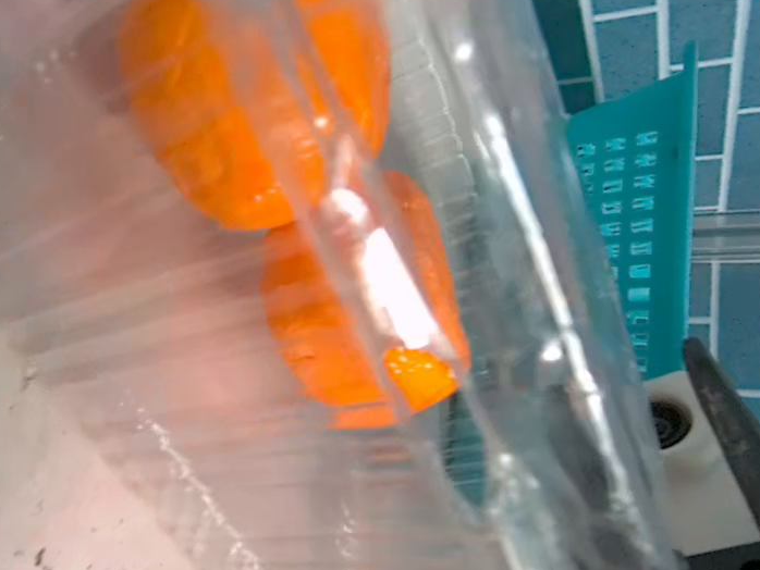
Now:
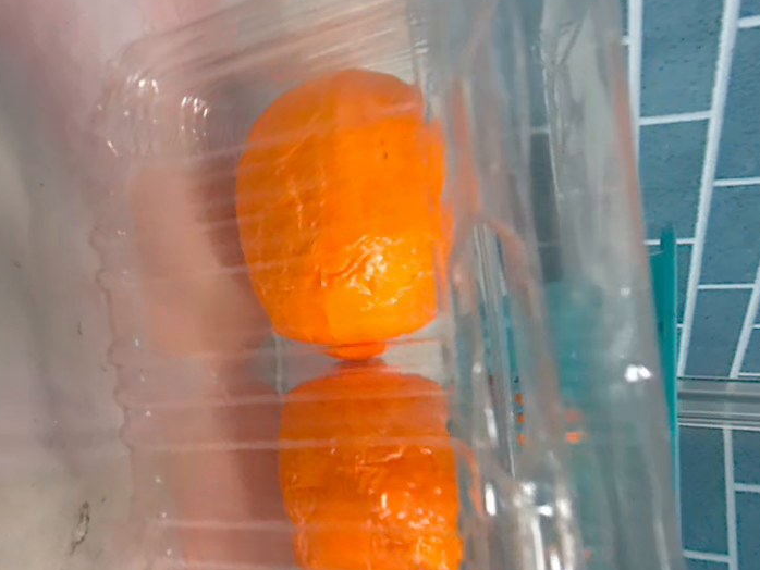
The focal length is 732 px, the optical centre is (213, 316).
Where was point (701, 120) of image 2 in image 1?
out of view
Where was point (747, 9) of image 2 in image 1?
out of view
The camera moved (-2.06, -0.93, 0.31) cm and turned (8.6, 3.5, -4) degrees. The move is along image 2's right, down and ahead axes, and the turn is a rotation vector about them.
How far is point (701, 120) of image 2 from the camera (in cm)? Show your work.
Same point in image 1: out of view, so can't triangulate
Estimated depth: about 42.4 cm
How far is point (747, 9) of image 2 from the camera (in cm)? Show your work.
Same point in image 1: out of view, so can't triangulate
Estimated depth: about 35.8 cm
